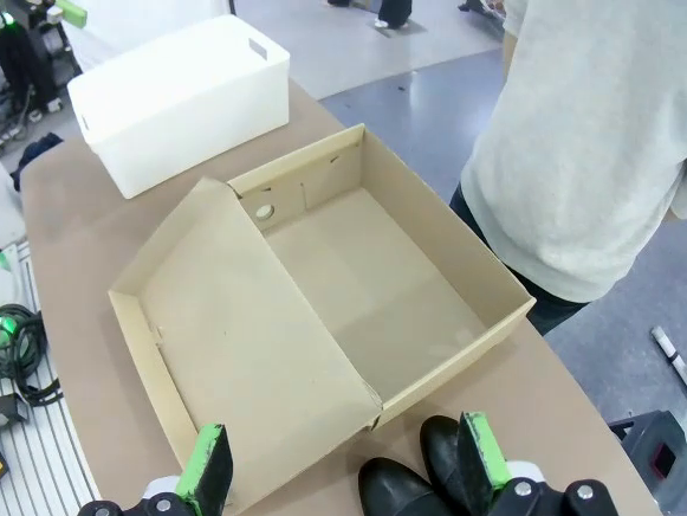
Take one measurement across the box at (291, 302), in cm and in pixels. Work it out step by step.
Actual size ≈ 42.5 cm
Edges: (147, 392), (447, 206)
Size in the image = √((447 - 147)² + (392 - 206)²) = 353 px
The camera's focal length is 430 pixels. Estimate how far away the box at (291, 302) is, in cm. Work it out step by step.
Distance = focal length × actual size / size in the image = 430 × 42.5 / 353 = 51.8 cm
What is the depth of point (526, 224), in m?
0.57
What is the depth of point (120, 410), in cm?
50.4
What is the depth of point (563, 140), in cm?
44.9
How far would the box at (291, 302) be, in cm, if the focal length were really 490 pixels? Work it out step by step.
Distance = focal length × actual size / size in the image = 490 × 42.5 / 353 = 59.0 cm
